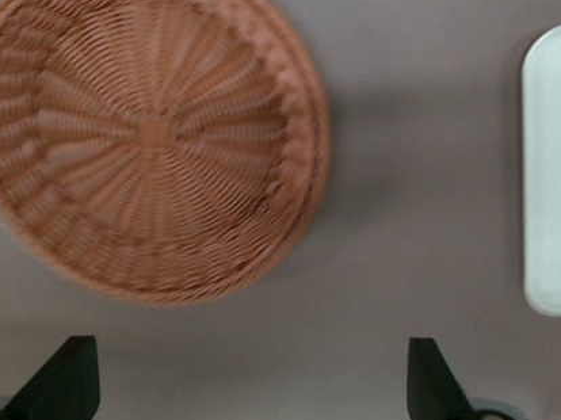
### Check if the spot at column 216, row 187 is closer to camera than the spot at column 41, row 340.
yes

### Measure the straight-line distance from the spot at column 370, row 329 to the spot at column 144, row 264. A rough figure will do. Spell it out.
twenty-three centimetres

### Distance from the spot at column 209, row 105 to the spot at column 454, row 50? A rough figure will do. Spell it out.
twenty-one centimetres

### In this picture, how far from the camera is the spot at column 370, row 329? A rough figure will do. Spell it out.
fifty-three centimetres

